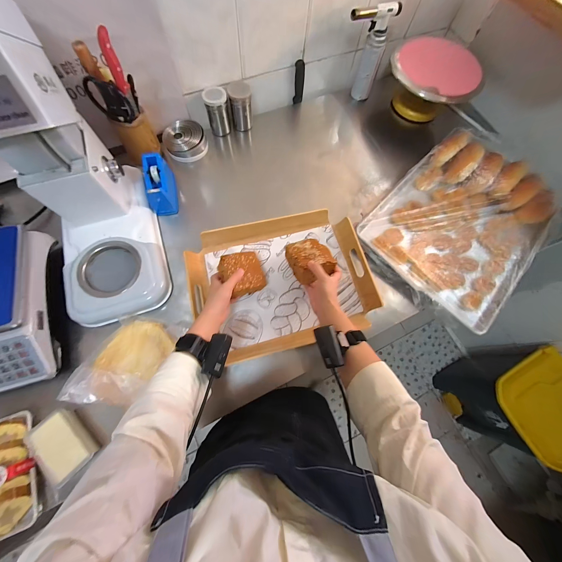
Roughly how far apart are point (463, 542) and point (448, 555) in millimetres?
18

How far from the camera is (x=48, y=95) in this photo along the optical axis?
406 millimetres

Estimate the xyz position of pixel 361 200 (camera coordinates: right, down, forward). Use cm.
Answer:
(24.6, -24.5, 72.2)

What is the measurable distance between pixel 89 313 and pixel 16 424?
0.230m

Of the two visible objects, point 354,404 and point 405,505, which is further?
point 354,404

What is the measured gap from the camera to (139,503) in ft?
0.725

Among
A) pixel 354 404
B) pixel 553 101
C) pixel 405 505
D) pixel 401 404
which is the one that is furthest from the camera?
pixel 553 101

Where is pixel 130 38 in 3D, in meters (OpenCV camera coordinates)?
(-0.333, -0.537, 0.526)

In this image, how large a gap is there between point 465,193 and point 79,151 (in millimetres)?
960

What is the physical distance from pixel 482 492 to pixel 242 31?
207.1 cm

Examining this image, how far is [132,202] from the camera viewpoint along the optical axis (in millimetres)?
604

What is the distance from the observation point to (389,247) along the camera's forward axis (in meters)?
0.633

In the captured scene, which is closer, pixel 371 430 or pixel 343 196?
pixel 371 430

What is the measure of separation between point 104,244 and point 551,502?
1960 mm

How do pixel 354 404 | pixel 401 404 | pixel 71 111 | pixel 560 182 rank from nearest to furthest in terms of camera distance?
pixel 401 404 < pixel 354 404 < pixel 71 111 < pixel 560 182

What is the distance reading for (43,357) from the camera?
0.477 metres

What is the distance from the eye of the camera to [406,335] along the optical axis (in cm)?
134.2

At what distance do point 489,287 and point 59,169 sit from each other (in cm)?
99.1

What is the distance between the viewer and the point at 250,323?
0.570 meters

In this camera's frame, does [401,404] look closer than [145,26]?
Yes

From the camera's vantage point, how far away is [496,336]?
1199 millimetres

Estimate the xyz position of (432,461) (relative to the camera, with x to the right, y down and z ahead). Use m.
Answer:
(0.174, 0.207, 0.272)

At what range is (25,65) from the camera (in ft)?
1.218
